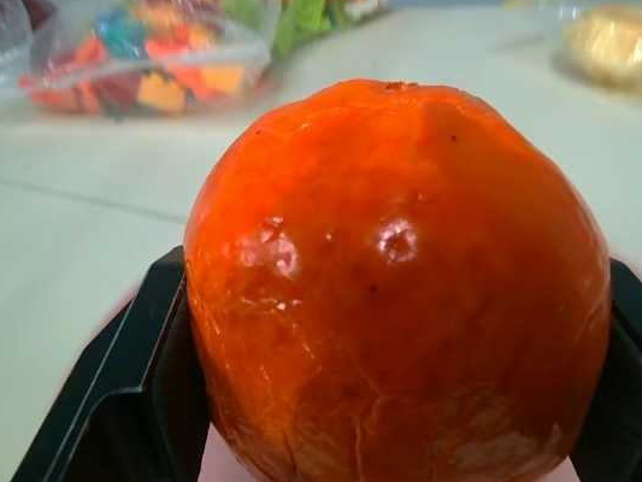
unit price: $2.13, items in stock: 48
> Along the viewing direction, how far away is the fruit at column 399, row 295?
0.055 m.
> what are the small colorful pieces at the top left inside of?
a clear plastic bag
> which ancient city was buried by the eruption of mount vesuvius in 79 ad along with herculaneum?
pompeii
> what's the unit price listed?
$2.13
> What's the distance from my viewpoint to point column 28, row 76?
0.382 m.
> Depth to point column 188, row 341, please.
0.067 m.
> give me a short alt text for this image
close-up of a glossy orange-red round object between black gripper fingers above a pale surface.
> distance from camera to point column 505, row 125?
0.066 m.
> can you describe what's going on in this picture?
a shiny, round orange-red object, maybe a toy fruit, fills most of the view between two dark gripper fingers. behind it is a pale, blurry surface with a clear bag of colorful pieces, something green, and a yellowish item off to the right.
